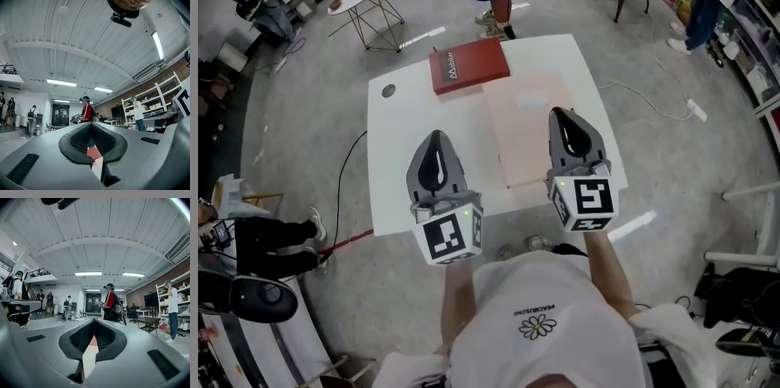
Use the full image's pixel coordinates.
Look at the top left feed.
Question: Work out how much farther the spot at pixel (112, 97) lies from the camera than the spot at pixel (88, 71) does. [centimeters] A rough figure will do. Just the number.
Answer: 264

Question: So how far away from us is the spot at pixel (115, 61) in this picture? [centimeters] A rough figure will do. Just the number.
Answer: 188

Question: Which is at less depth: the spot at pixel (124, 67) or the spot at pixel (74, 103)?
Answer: spot at pixel (124, 67)

